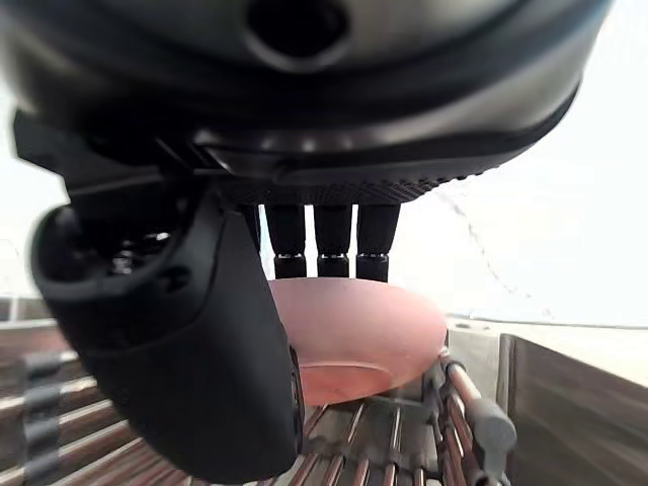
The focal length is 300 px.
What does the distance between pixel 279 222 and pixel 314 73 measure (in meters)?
0.081

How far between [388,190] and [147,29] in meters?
0.056

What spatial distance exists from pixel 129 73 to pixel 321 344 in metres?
0.088

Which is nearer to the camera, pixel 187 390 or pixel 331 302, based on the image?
pixel 187 390

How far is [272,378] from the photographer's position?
0.232 feet

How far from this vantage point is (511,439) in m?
0.105

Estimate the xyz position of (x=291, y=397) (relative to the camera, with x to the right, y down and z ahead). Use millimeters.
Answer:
(-8, 36, 77)

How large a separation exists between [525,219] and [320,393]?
0.397 meters

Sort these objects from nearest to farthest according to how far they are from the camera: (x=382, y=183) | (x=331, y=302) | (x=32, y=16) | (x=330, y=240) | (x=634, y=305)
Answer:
1. (x=32, y=16)
2. (x=382, y=183)
3. (x=331, y=302)
4. (x=330, y=240)
5. (x=634, y=305)

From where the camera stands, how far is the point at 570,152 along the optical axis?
15.34 inches

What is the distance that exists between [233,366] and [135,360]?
0.056 ft

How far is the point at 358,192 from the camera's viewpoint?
81 mm

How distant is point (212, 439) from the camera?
6.5 centimetres

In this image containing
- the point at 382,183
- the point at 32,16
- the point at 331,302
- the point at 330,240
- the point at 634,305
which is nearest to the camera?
the point at 32,16

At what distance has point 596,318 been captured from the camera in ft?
1.217

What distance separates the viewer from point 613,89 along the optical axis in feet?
1.238

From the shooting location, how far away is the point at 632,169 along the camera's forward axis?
14.47 inches

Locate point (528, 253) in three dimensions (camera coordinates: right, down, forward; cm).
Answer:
(27.0, 0.0, 40.2)

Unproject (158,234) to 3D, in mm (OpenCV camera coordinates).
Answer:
(-29, -3, 55)

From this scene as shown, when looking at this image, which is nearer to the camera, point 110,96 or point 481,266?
point 110,96

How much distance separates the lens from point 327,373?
114mm

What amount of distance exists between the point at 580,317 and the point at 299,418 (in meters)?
0.438

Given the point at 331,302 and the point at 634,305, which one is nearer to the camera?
the point at 331,302
